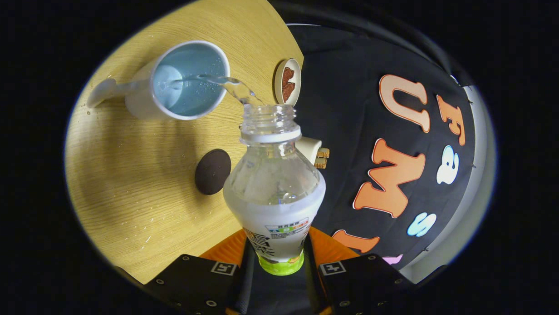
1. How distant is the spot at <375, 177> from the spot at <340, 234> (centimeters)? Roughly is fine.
36 cm.
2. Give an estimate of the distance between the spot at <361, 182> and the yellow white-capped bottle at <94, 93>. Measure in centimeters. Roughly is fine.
Not in frame.
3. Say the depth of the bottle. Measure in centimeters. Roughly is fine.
7 cm.
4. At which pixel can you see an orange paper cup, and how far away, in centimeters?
No orange paper cup in view.
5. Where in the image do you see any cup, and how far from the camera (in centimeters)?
<182, 86>, 15 cm
